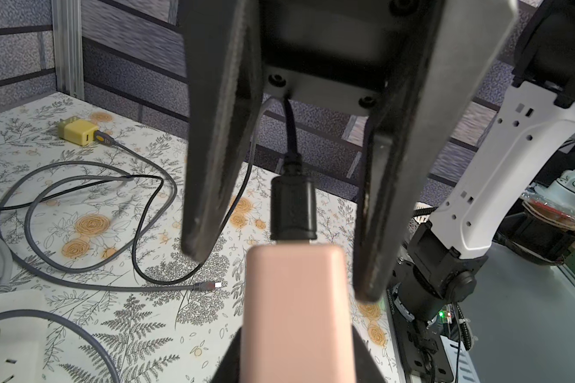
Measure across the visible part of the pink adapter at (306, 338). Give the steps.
Actual size ≈ 2.4 cm
Opposite edges: (241, 338), (352, 338)
Apparent size = 352 - 241 = 111 px
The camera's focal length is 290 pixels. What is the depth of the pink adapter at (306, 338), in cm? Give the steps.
Distance from the camera = focal length * actual size / apparent size = 290 * 2.4 / 111 = 6.3 cm
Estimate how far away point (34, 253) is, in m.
0.34
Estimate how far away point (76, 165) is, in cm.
46.3
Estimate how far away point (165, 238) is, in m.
0.41
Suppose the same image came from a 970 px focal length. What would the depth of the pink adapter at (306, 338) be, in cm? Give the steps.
Distance from the camera = focal length * actual size / apparent size = 970 * 2.4 / 111 = 21.0 cm
